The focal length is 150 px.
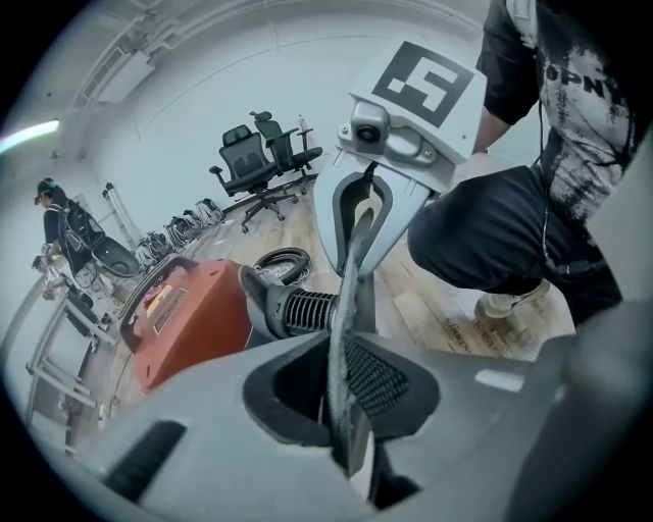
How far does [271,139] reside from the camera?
114.5 centimetres

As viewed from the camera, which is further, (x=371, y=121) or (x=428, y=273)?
(x=428, y=273)

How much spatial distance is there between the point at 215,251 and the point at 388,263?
1.54m

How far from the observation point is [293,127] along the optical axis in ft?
5.99

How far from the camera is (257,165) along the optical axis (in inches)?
58.98

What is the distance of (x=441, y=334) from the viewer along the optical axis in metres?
0.39

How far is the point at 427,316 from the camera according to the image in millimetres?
454

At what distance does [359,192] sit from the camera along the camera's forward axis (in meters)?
0.15

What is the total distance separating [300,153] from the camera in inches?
69.50

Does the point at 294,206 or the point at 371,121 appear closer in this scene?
the point at 371,121

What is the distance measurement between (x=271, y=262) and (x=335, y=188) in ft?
2.68

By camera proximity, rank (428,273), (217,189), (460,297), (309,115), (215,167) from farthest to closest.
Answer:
(217,189)
(309,115)
(215,167)
(428,273)
(460,297)

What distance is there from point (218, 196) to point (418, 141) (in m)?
3.00

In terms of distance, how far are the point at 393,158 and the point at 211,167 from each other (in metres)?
1.60

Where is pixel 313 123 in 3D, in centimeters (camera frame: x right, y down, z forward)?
(-25.6, -196.9, 184.0)

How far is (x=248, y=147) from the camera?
1444 mm

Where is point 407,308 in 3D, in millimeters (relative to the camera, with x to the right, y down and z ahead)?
(271, 183, 497)
